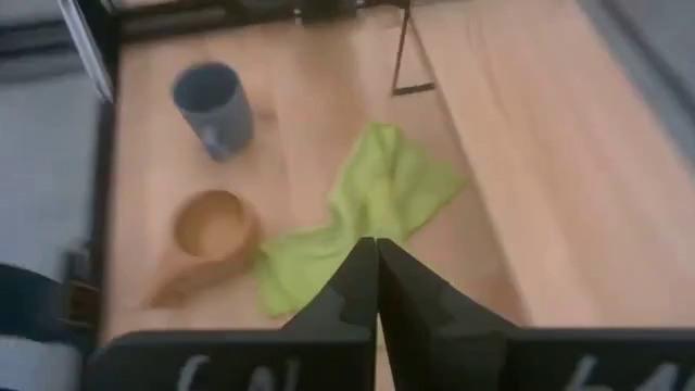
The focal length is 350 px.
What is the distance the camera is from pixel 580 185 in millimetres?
315

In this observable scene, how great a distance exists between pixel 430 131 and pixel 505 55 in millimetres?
153

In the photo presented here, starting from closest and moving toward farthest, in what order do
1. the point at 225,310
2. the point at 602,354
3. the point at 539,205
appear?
the point at 602,354 < the point at 539,205 < the point at 225,310

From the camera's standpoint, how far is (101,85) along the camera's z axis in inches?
19.74

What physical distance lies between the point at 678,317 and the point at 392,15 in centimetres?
56.1

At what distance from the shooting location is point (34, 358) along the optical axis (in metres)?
0.38

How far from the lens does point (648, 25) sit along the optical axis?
5.697 ft

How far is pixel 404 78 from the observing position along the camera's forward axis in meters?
0.55

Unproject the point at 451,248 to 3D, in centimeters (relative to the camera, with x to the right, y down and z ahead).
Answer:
(13.0, 6.5, 44.2)

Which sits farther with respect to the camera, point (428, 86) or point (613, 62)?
point (428, 86)

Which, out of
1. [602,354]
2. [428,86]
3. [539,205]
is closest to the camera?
[602,354]

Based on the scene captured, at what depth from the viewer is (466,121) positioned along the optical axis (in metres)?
0.35

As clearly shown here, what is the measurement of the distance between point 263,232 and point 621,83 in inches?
17.18

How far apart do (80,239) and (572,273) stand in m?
0.55

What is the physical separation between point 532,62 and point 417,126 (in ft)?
0.57

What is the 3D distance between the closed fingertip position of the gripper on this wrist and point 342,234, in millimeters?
312

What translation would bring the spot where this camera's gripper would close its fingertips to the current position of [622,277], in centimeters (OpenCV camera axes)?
(20.9, 4.6, 17.0)

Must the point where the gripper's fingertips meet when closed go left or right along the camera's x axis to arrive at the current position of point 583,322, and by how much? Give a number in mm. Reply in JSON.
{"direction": "right", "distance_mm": 169}

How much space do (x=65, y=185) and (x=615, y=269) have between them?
693 mm

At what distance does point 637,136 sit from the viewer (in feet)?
1.11

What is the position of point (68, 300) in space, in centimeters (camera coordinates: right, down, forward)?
(-29.3, 10.9, 36.7)

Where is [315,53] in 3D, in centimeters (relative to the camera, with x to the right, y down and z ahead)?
(-5.3, -23.3, 57.5)

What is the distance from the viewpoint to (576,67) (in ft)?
1.24

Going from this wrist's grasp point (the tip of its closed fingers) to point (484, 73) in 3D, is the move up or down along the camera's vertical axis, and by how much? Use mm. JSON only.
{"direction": "up", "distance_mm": 149}

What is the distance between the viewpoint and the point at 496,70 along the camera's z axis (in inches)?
14.77

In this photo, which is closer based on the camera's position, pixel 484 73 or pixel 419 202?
pixel 484 73

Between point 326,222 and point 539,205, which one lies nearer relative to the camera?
point 539,205
